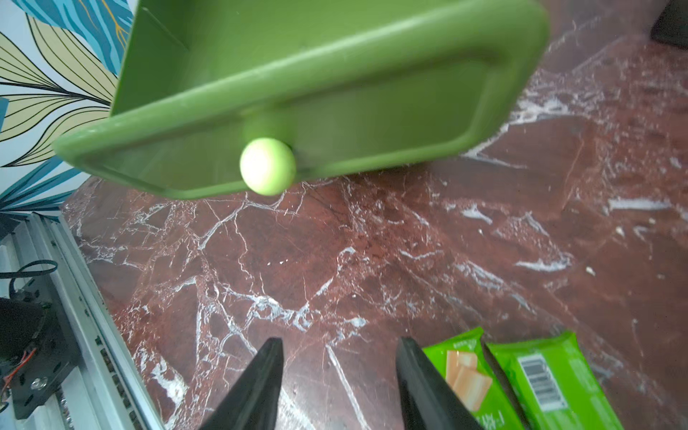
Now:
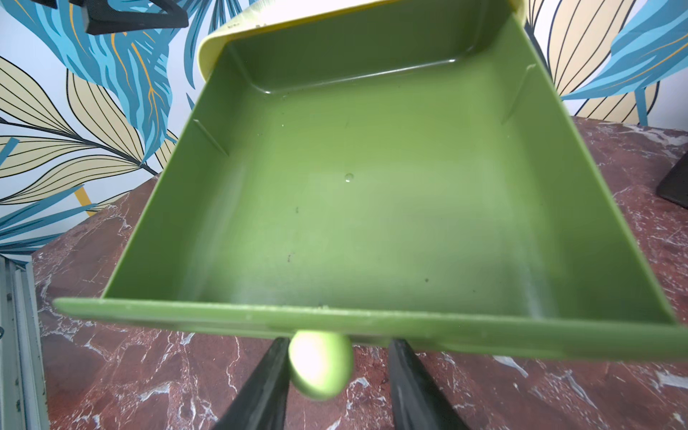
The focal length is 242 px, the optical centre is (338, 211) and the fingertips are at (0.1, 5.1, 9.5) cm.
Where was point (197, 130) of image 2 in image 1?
[149, 20]
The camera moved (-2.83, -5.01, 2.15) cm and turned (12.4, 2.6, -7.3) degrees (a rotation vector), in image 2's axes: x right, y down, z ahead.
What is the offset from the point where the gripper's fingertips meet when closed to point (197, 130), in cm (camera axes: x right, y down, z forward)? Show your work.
Same point in image 1: (149, 20)
Lens distortion: small
With the camera's turn undone = (149, 20) rotated by (-12.4, -2.6, 7.3) degrees = (179, 70)
Shift in y = 70 − 130 = -60 px
Pixels from centre = 70 − 211 = -141 px
Depth = (focal length × move down − pixels from centre × move ahead) ÷ shift = (242 × (-5.01) − (-141) × 2.15) ÷ (-60) = (-1212.42 − (-303.15)) ÷ (-60) = -909.27 ÷ (-60) = 15.2 cm
Right of the camera ≈ -8.9 cm
Down from the camera ≈ -4.7 cm
From the fingertips = (right, down, depth) − fingertips = (-8.9, -4.7, 15.2) − (0.1, 5.1, 9.5) = (-9.0, -9.8, 5.7) cm
Between the fingers? no
